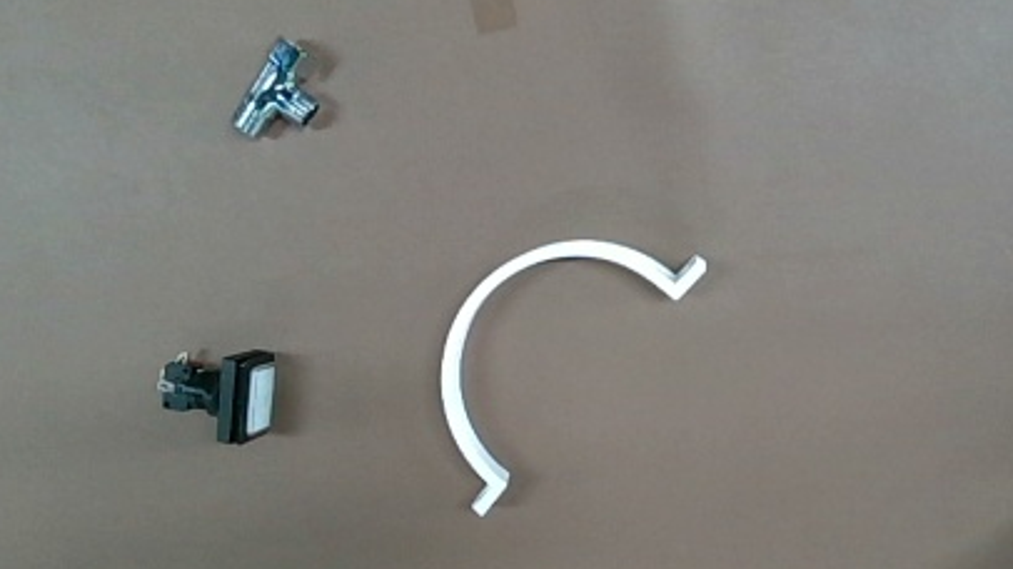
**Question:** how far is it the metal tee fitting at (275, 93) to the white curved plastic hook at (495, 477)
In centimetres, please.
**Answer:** 25.9

